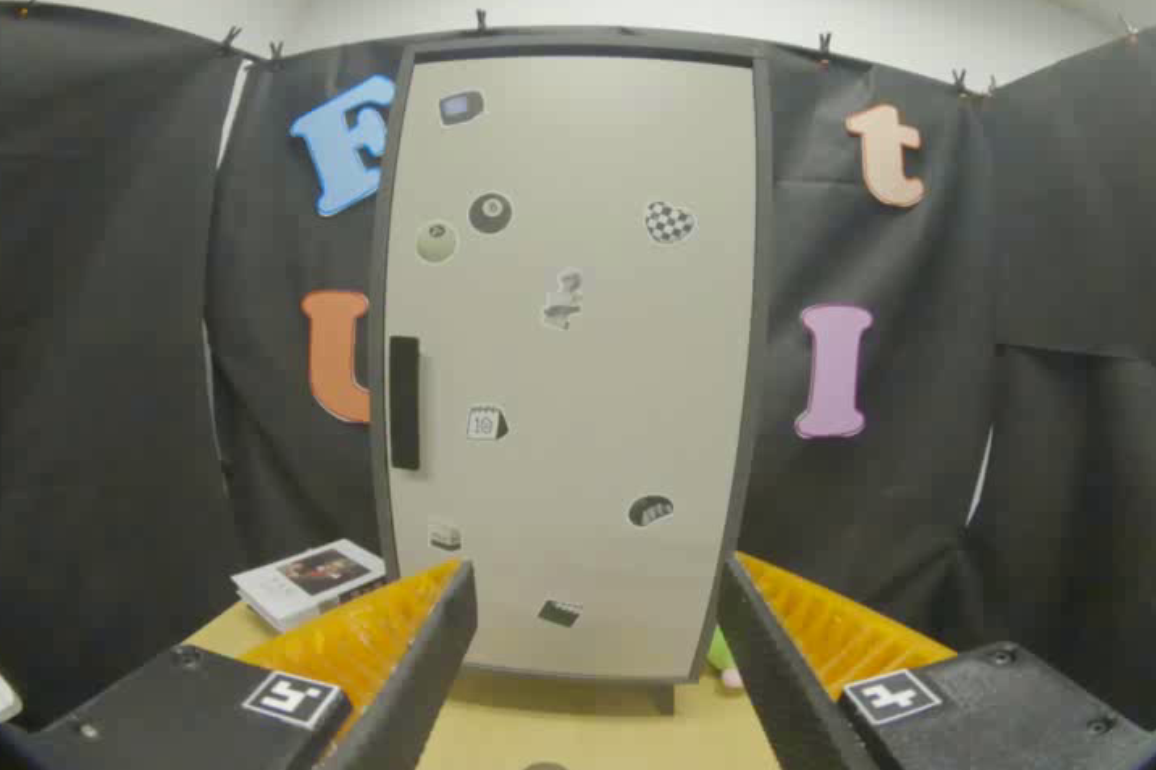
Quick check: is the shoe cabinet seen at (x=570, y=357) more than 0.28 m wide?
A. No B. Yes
B. Yes

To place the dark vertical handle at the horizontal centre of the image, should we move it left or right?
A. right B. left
A. right

